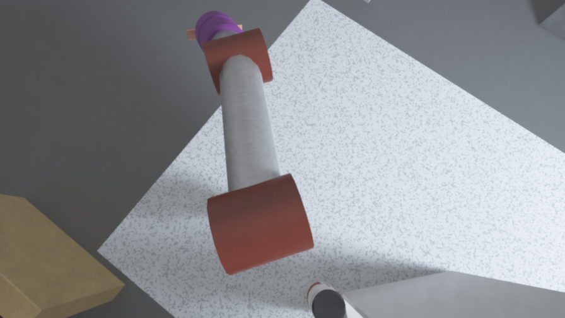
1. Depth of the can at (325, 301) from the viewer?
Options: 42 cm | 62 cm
62 cm
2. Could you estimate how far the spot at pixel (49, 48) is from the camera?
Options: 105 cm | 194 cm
194 cm
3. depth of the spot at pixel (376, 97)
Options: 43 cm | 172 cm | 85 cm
85 cm
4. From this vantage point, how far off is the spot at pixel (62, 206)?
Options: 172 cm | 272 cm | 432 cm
172 cm
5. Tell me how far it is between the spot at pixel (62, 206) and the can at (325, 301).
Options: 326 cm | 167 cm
167 cm
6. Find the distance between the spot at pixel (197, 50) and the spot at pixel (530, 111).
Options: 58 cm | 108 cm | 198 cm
198 cm
